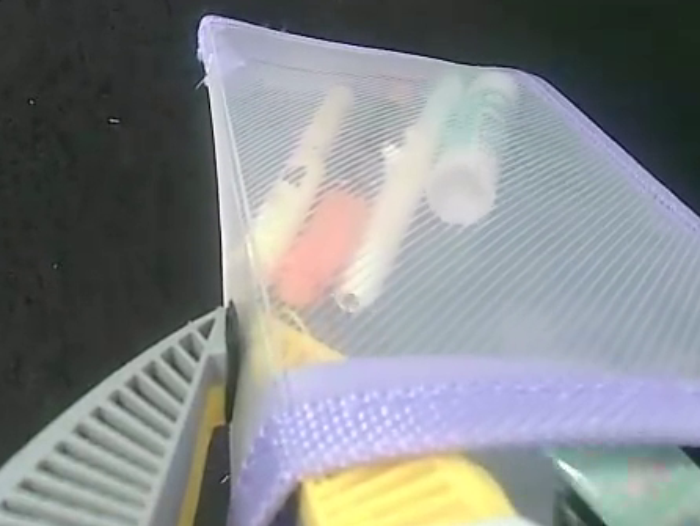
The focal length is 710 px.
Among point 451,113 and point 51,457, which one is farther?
point 451,113

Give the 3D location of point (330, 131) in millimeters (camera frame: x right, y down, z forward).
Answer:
(-8, -52, 276)

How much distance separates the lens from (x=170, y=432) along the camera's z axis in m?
0.10

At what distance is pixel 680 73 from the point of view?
367mm

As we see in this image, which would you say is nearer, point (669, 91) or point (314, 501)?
point (314, 501)

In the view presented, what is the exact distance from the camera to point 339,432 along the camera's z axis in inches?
3.87

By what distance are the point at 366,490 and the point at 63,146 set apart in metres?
0.25

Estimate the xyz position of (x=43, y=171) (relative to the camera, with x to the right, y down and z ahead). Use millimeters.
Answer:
(-128, -38, 291)

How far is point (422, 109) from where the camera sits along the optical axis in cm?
29.3

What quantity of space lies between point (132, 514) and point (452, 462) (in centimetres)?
4.1

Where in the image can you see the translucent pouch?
(562, 280)

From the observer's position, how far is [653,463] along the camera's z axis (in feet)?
0.38

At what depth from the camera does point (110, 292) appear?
0.960 feet

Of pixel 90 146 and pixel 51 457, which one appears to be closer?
pixel 51 457

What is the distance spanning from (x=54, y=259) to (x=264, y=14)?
0.14 meters

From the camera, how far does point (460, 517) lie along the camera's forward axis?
0.09 m

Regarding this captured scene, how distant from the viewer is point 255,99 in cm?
27.6

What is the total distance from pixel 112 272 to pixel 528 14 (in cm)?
23.3
